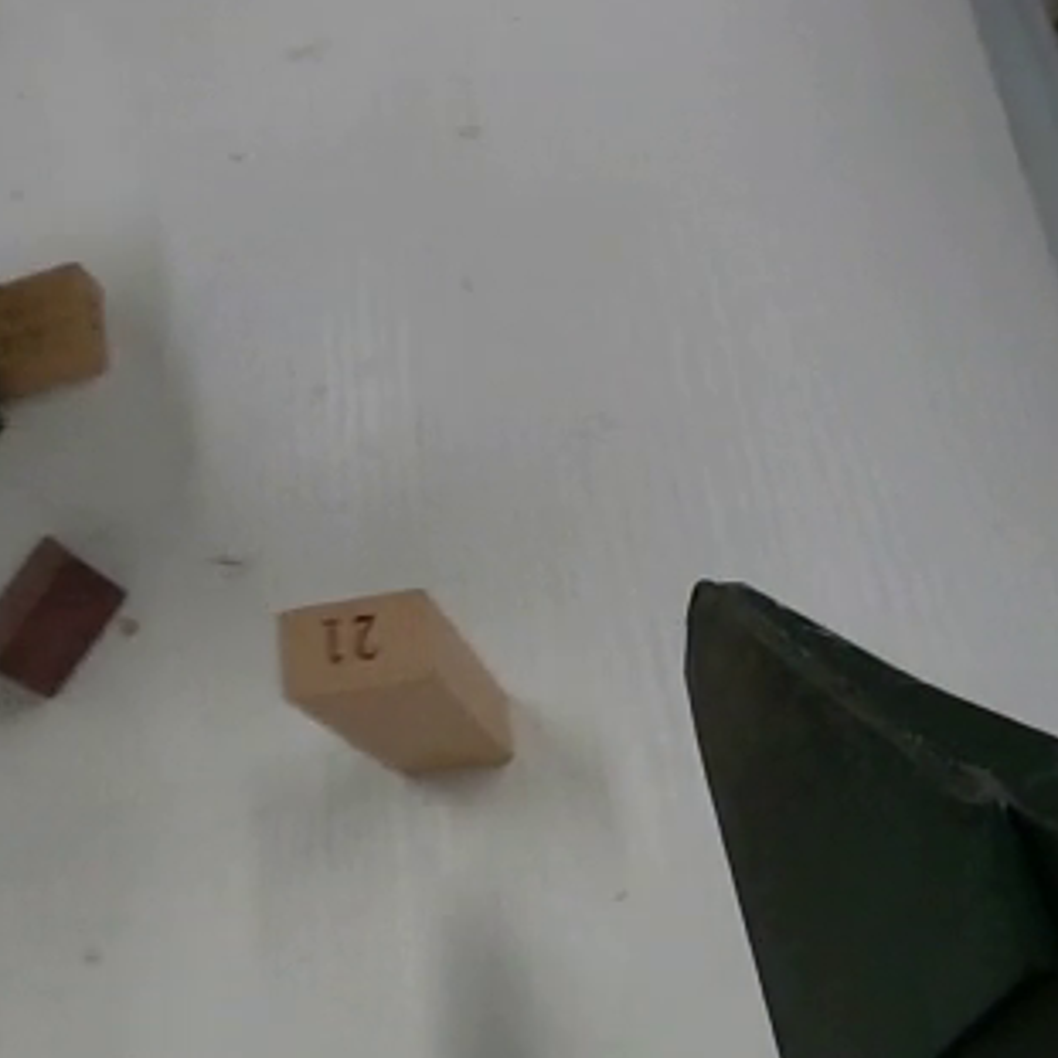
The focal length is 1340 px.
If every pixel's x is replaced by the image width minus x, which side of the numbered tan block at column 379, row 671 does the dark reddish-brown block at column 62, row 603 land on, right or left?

Right

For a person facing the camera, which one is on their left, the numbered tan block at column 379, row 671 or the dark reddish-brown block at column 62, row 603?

The numbered tan block

